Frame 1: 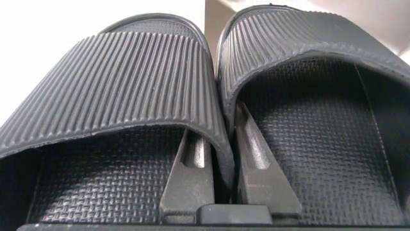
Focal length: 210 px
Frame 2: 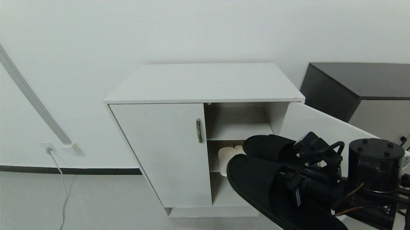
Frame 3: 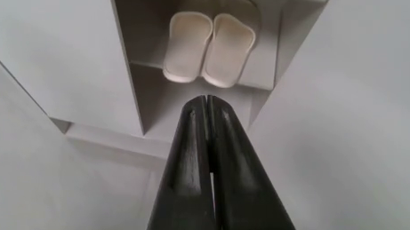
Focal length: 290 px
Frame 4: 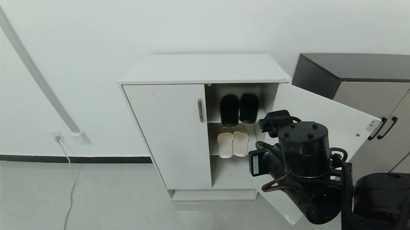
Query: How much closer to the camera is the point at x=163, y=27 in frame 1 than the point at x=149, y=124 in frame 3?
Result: 24.6 inches
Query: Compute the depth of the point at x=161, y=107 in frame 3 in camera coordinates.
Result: 31.7 inches
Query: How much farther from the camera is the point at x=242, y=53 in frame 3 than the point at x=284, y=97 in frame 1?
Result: 18.2 inches
